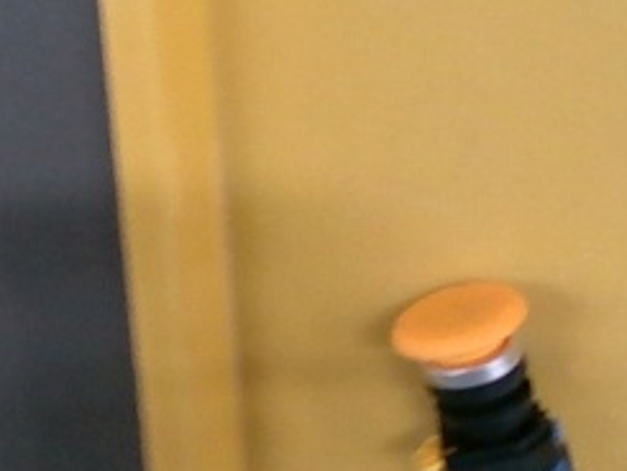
Operator: Determine the physical width of the yellow button at <454, 328>. No need to be exact. Don't use digits.
Robot: Thirty-five millimetres.
Operator: From the camera, how far is the yellow button at <454, 328>? No need to be exact. Don't use digits.
Robot: Two hundred eighty millimetres.
Operator: How far does the yellow tray lie from the point of view of this shot? No need to be exact. Don't use digits.
Robot: Two hundred seventy-four millimetres.
Operator: what is distance between the yellow tray at <618, 42> and the yellow button at <454, 328>
No need to be exact. Don't use digits.
Robot: Ninety-two millimetres.
